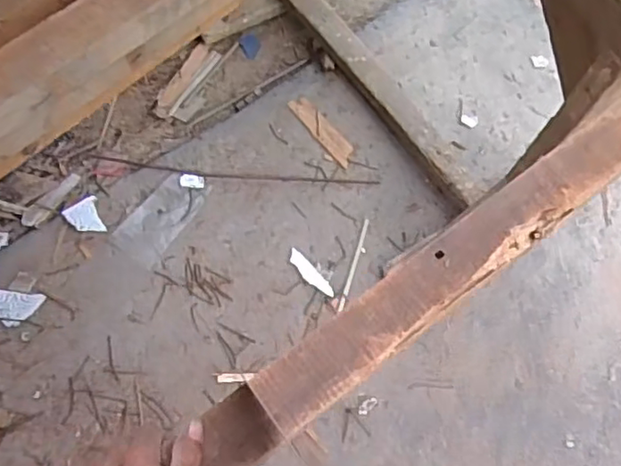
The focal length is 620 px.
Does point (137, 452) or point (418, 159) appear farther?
point (418, 159)

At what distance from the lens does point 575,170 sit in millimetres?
648

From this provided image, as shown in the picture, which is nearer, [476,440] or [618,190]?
[476,440]

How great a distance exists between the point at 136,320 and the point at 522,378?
33.53 inches

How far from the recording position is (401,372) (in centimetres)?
133.9

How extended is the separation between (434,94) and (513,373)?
728mm

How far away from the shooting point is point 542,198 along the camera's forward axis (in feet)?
2.09

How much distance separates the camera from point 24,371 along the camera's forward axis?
4.292 ft

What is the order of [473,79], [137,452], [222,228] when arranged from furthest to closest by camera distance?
1. [473,79]
2. [222,228]
3. [137,452]

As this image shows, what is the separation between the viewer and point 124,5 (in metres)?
0.62

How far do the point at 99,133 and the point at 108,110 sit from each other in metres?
0.07

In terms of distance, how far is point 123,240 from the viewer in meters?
1.42

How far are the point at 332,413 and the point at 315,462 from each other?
101 mm

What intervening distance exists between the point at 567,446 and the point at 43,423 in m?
1.08

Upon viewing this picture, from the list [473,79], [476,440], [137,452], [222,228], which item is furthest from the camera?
[473,79]

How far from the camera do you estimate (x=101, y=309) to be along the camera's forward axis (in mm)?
1377

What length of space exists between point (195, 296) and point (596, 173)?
0.96m

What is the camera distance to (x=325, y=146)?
155.6cm

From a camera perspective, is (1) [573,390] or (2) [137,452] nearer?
(2) [137,452]

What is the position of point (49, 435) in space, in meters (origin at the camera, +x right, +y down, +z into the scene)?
(-0.536, 0.415, 1.278)

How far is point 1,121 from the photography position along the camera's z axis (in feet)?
1.93

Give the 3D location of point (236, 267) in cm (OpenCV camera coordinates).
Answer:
(-17.0, 8.0, 143.4)

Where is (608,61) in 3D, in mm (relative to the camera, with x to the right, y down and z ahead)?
(416, -240, 874)
